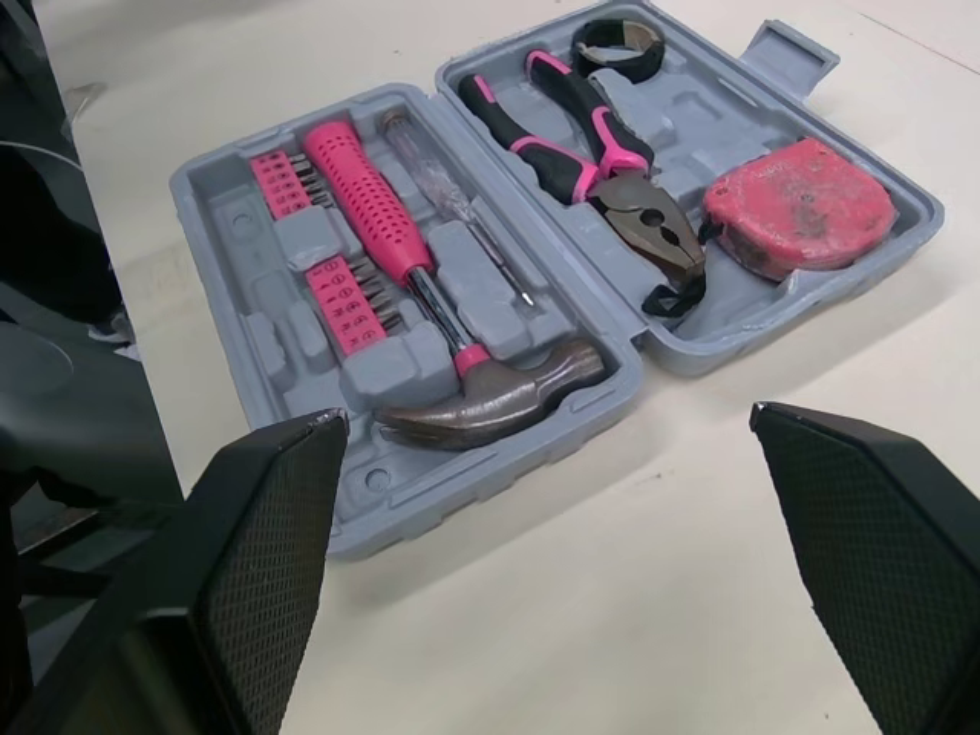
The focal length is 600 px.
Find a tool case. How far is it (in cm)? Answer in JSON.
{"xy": [715, 111], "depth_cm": 27.3}
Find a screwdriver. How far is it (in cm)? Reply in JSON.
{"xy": [431, 175], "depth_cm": 26.0}
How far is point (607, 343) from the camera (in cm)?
20.2
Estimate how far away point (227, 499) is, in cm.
6.5
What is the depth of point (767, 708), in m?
0.154
